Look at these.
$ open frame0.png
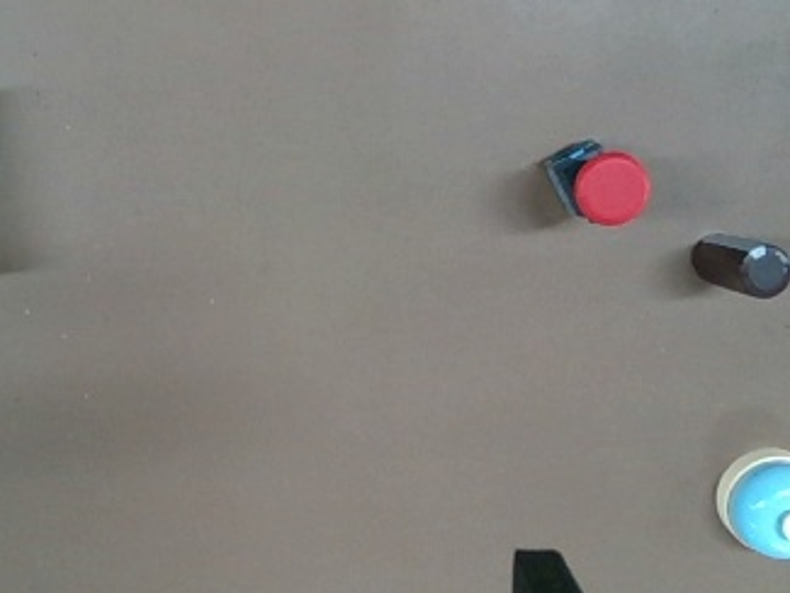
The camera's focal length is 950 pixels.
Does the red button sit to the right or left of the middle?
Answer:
right
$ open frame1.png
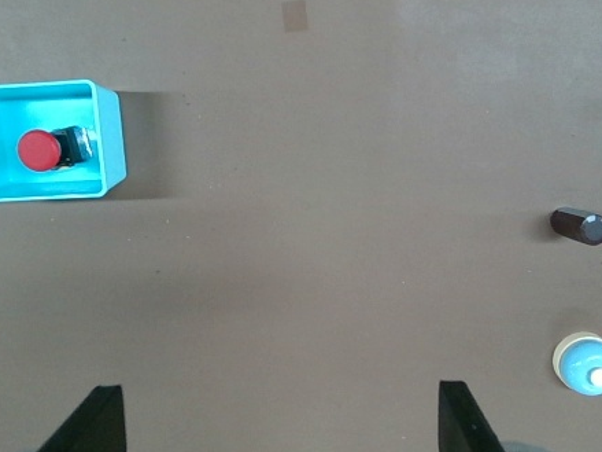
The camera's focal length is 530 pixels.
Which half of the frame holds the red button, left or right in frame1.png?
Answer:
left
